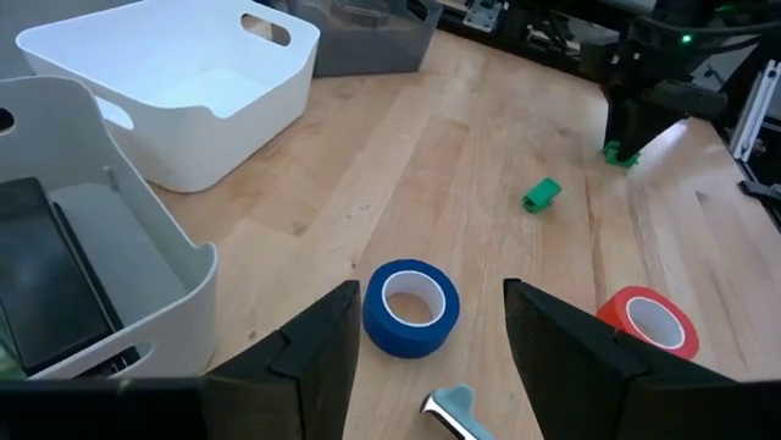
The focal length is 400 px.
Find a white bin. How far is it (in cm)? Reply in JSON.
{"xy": [199, 86], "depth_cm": 40.0}
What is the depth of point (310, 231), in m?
0.303
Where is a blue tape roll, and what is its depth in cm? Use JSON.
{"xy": [408, 340], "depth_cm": 23.2}
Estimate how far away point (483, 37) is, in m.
0.662
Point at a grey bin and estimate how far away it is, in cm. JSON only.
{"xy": [375, 36], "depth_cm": 46.1}
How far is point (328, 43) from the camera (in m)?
0.441
